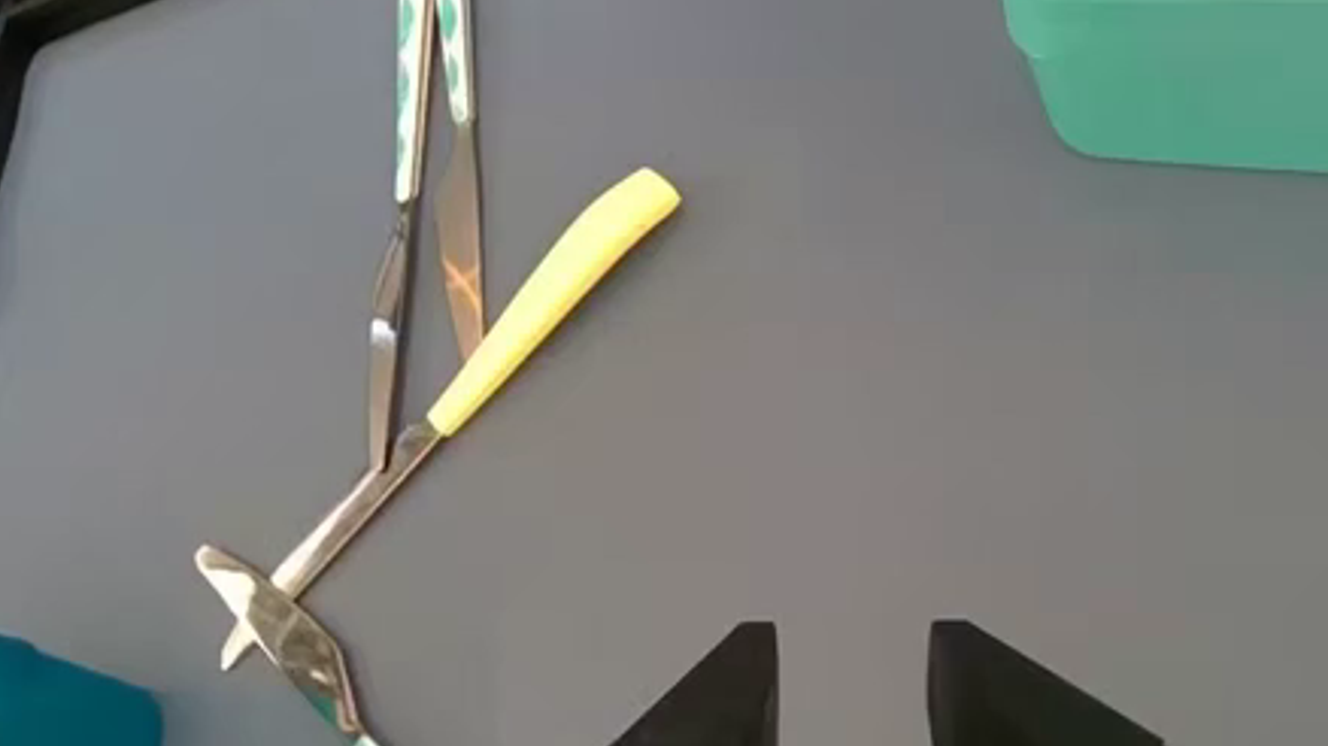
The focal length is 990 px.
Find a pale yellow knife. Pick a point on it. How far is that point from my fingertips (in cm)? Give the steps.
Where the fingertips would meet: pixel (848, 660), depth ≈ 11.0 cm
Pale yellow knife: pixel (638, 204), depth ≈ 31.4 cm
Ahead = object depth − fingertip depth = 31.4 − 11.0 = 20.4 cm
Right of the fingertips ≈ -4.8 cm
Down from the fingertips ≈ -11.0 cm
Total distance = √(ahead² + right² + down²) = √(20.4² + (-4.8)² + (-11.0)²) = 23.7 cm
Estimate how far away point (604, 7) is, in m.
0.37
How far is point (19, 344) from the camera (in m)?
0.43
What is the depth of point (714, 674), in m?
0.09
